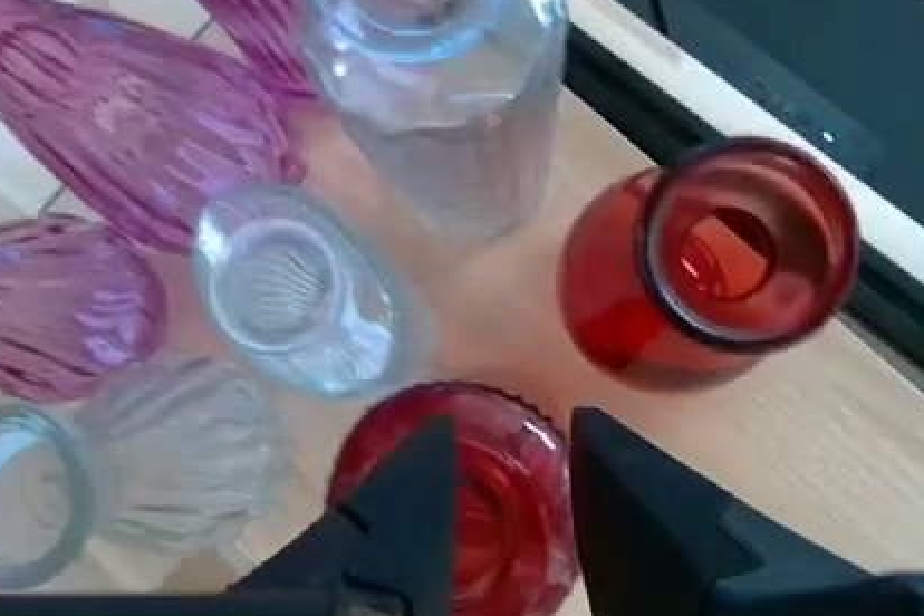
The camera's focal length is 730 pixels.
**Question:** I'm about to grab the red vase at (710, 246). How wide is it? In millimeters, please. Answer in JSON.
**Answer:** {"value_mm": 42}

**Question:** How far back from the lens is the red vase at (710, 246)? In millimeters, please. Answer in JSON.
**Answer:** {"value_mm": 152}

**Question:** what is distance of the pink vase at (36, 302) to the camera
In millimeters, please. Answer in JSON.
**Answer:** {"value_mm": 199}

